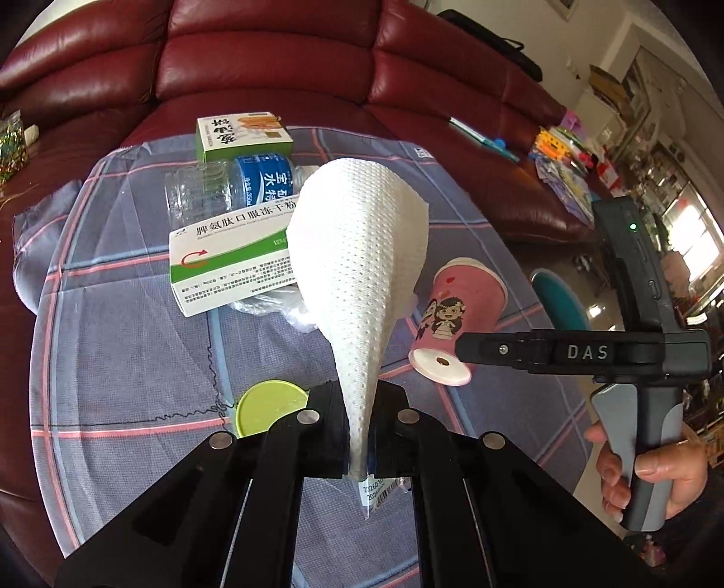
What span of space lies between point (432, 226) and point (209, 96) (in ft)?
2.310

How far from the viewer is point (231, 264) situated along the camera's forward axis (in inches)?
6.66

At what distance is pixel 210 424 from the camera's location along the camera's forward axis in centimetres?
15.4

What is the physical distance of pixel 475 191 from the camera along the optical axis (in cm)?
61.4

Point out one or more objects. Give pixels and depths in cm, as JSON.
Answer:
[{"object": "pink cup", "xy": [457, 316], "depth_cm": 19.1}]

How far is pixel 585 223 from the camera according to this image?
934 millimetres

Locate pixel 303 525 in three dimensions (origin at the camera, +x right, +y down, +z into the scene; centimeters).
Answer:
(-3.3, 15.1, 13.3)

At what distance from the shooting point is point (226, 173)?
203 mm

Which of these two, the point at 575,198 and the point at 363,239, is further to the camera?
the point at 575,198

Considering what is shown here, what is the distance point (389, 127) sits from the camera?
726mm

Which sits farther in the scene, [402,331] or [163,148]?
[163,148]

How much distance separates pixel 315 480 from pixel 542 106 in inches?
71.79

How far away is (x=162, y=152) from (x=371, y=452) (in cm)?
42.3

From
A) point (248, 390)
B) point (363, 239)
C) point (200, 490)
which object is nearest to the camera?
point (200, 490)

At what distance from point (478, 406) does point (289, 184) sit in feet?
0.866

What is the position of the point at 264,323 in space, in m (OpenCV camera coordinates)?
(-0.069, 0.023, 0.208)

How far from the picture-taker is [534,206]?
748mm

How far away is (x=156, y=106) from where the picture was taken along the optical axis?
50.3 centimetres
